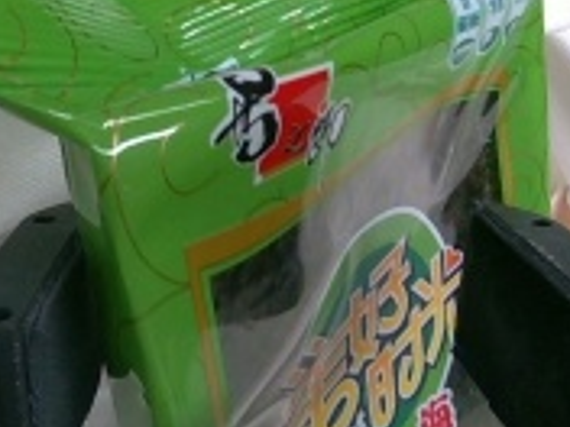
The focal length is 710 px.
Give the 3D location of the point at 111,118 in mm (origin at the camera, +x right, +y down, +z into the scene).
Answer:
(-16, -9, 63)

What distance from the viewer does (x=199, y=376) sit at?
8.2cm

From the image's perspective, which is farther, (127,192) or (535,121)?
(535,121)

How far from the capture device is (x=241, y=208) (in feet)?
0.257

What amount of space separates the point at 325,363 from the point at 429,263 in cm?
3.0

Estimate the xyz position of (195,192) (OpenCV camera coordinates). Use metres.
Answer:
(-0.009, -0.002, 0.072)

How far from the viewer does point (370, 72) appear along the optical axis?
9.0 cm

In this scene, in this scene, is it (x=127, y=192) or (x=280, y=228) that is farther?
(x=280, y=228)

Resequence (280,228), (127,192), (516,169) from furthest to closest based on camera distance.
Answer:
(516,169), (280,228), (127,192)

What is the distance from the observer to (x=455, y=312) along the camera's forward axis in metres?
0.136

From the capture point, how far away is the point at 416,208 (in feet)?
0.387

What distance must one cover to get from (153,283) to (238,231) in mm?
18

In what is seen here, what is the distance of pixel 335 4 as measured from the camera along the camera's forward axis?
0.091 m

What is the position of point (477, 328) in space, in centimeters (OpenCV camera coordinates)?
(2.8, 1.7, 10.4)

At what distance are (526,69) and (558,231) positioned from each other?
46 mm

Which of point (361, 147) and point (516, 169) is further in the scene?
point (516, 169)

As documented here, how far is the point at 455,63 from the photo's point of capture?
10.7cm

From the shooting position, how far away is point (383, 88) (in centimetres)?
9.4

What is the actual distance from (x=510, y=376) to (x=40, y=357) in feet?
0.199

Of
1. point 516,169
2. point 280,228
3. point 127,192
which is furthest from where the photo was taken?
point 516,169

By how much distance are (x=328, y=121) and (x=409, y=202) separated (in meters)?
0.034

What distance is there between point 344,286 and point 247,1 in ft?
0.145

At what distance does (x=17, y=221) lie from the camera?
0.395ft
